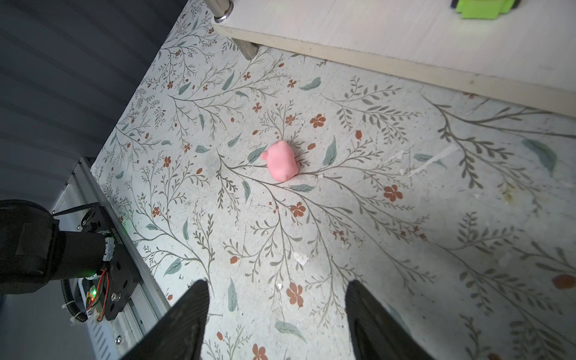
Query: What distance separates pixel (141, 317) from the camera in metres?
Result: 0.266 meters
Query: How far away does pixel (225, 131) sit from the point where this was shot in metres?
Result: 0.293 meters
Query: need distance pixel (141, 317) to pixel (261, 198)
Use metres.
Result: 0.223 meters
Query: Depth reading at pixel (114, 164) in metres?
Result: 0.415 meters
Query: Measure how far pixel (225, 131) and pixel (386, 235) are from each other. Use metres.
Result: 0.234 meters
